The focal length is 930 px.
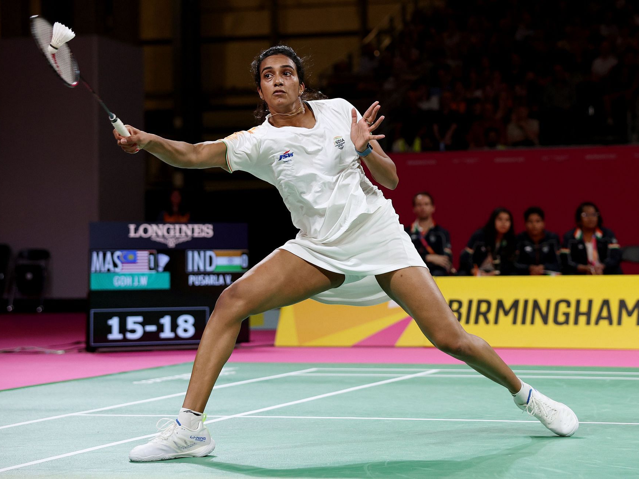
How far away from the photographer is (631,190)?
44.8 feet

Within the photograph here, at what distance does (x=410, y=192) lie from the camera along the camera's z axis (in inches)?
570

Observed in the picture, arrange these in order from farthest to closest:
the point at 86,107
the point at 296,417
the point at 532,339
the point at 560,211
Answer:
the point at 86,107, the point at 560,211, the point at 532,339, the point at 296,417

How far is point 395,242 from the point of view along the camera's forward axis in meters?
4.49

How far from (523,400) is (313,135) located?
1.68 metres

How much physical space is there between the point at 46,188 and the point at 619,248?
412 inches

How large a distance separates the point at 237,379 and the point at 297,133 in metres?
3.78

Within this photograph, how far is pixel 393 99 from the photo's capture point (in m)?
16.3

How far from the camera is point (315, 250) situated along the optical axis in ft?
14.6

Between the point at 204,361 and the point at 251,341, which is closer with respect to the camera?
the point at 204,361

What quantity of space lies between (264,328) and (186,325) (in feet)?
10.8

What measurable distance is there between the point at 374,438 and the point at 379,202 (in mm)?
1264

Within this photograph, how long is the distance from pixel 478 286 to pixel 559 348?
1098mm

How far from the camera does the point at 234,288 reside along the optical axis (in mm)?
4358

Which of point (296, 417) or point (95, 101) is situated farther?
point (95, 101)

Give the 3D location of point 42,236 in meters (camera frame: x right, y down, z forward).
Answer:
(-5.08, -0.05, 17.10)

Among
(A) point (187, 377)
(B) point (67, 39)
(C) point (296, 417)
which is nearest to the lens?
(B) point (67, 39)

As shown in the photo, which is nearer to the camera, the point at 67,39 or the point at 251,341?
the point at 67,39

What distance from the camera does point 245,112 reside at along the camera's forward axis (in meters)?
21.7

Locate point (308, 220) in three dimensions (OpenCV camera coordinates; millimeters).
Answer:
(-53, -91, 4508)

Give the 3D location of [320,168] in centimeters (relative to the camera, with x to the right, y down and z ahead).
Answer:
(1, -34, 441)

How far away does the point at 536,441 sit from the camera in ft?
15.4

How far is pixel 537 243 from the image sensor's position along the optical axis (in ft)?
35.6
